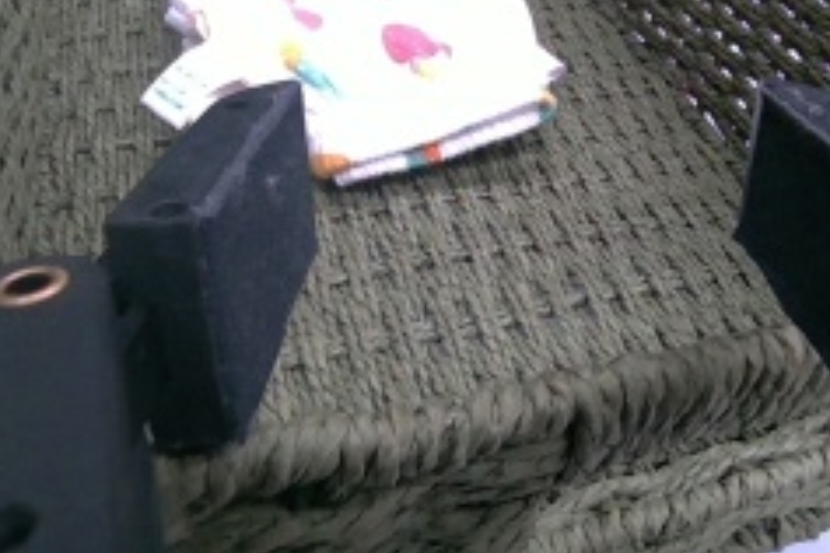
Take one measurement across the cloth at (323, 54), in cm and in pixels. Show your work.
True size ≈ 13.4 cm
Edge pixels: (183, 54), (548, 54)
Size in pixels = 548 − 183 = 365 px
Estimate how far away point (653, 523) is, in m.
0.143
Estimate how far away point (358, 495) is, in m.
0.092
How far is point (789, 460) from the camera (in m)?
0.150
